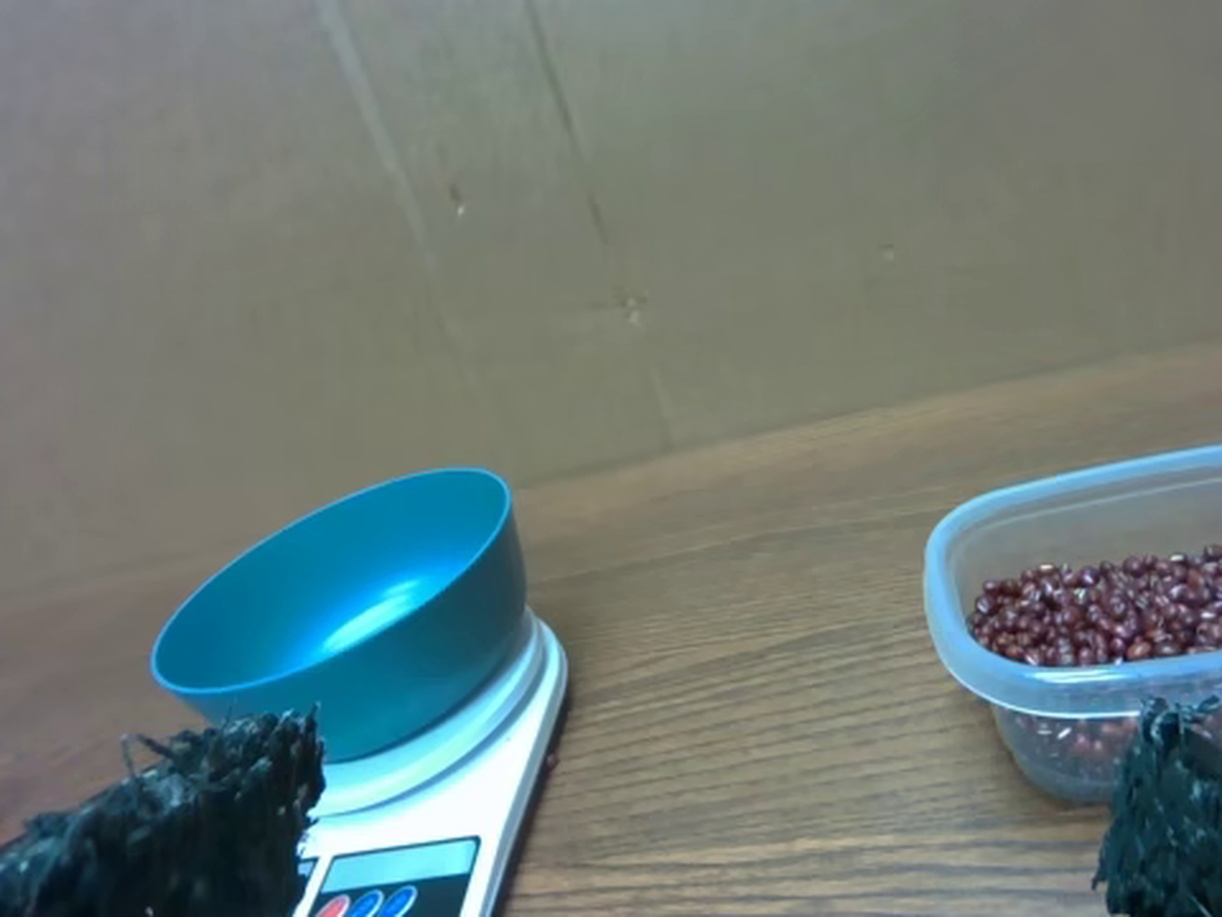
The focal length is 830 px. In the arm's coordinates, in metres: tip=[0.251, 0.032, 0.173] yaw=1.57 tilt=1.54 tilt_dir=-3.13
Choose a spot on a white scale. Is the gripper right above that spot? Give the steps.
White scale: pixel (411, 839)
Going straight down, the gripper lands: below the picture
Error right in the picture ≈ -0.179 m
Error up in the picture ≈ 0.155 m
Picture right, in the arm's axes = (cos(yaw), sin(yaw)) = (cos(1.57), sin(1.57)) = (0.001, 1.000)
Picture up, in the arm's axes = (-sin(yaw), cos(yaw)) = (-1.000, 0.001)
Move = error right × picture right + error up × picture up = -0.179 × (0.001, 1.000) + 0.155 × (-1.000, 0.001) = (-0.155, -0.179) m
New position = tip + move = (0.251, 0.032) + (-0.155, -0.179) = (0.096, -0.147) m
Length of the move = √((-0.155)² + (-0.179)²) = 0.237 m
Lined up (within 0.02 m)? 0.237 ≥ 0.02, so no
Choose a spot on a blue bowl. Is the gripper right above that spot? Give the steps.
Blue bowl: pixel (365, 653)
Going straight down, the gripper lands: below the picture
Error right in the picture ≈ -0.171 m
Error up in the picture ≈ 0.179 m
Picture right, in the arm's axes = (cos(yaw), sin(yaw)) = (cos(1.57), sin(1.57)) = (0.001, 1.000)
Picture up, in the arm's axes = (-sin(yaw), cos(yaw)) = (-1.000, 0.001)
Move = error right × picture right + error up × picture up = -0.171 × (0.001, 1.000) + 0.179 × (-1.000, 0.001) = (-0.179, -0.171) m
New position = tip + move = (0.251, 0.032) + (-0.179, -0.171) = (0.072, -0.139) m
Length of the move = √((-0.179)² + (-0.171)²) = 0.248 m
Lined up (within 0.02 m)? 0.248 ≥ 0.02, so no
